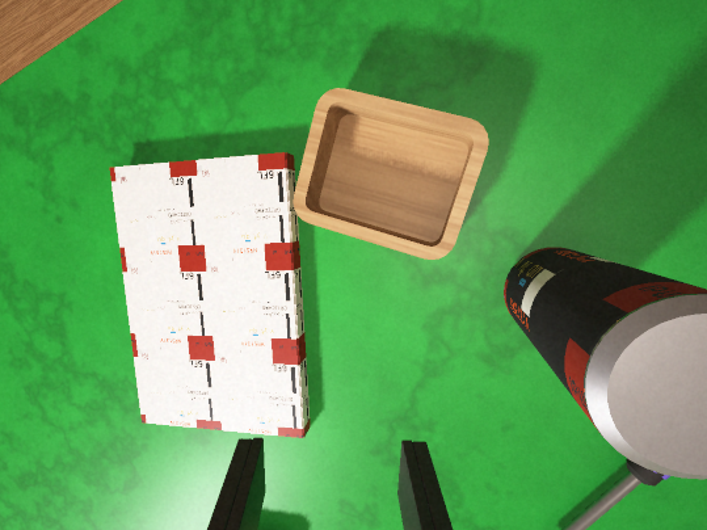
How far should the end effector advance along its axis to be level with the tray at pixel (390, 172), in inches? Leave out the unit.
6.6
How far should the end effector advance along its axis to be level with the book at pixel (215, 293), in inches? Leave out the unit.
6.8
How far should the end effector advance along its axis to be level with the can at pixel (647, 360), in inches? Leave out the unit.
0.5
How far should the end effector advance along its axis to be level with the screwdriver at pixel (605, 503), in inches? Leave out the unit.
4.0
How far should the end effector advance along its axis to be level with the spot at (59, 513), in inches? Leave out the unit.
7.8
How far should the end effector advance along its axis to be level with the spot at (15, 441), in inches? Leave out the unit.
8.5
